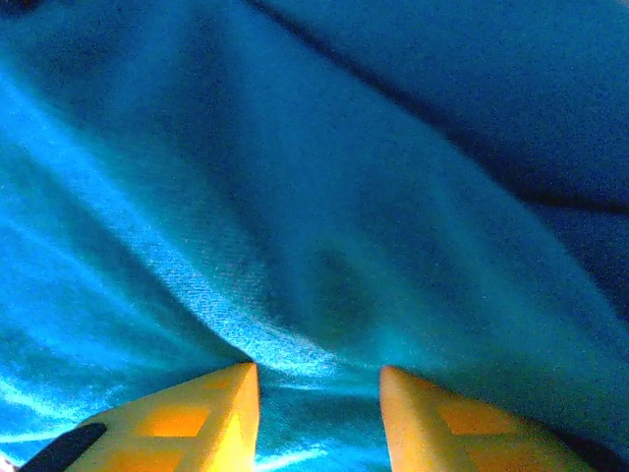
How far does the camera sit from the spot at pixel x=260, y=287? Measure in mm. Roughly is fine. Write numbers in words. eighty millimetres
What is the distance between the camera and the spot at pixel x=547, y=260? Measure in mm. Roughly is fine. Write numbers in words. sixty-one millimetres
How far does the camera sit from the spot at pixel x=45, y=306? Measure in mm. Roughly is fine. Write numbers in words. ninety-eight millimetres
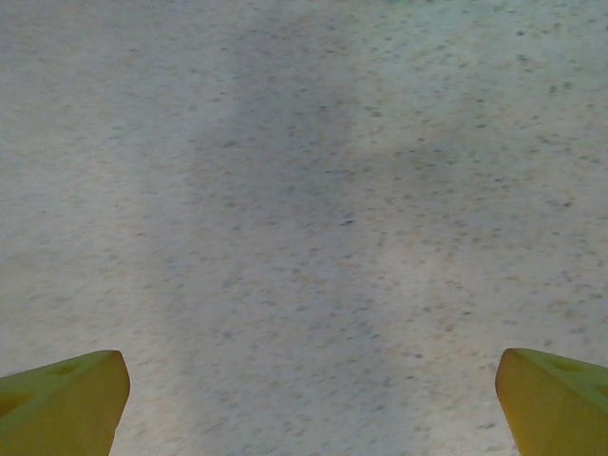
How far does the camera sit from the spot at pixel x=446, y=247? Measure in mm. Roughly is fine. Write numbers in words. two hundred millimetres
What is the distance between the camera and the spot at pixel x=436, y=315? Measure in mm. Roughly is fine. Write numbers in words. one hundred ninety-five millimetres
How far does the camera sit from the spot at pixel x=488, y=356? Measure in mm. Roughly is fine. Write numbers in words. one hundred eighty-four millimetres
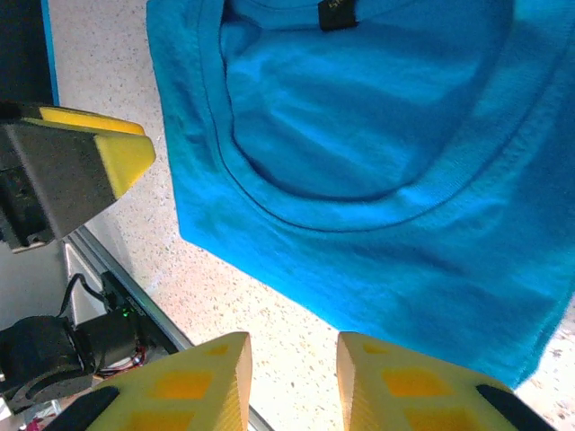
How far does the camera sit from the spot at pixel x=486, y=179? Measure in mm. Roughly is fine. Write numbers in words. one hundred twenty-three millimetres
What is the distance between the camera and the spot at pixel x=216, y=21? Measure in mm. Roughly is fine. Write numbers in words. one hundred eighty-eight millimetres
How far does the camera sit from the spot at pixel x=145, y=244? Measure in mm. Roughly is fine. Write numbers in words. three hundred ninety-seven millimetres
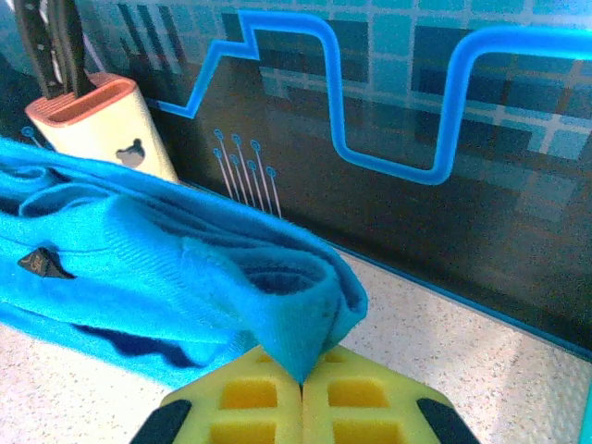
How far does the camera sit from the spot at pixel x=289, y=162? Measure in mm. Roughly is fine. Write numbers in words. four hundred seventy-seven millimetres
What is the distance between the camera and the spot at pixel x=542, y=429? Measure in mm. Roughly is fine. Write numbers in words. three hundred twenty-six millimetres
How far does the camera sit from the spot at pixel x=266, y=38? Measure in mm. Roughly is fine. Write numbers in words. three hundred sixty-seven millimetres
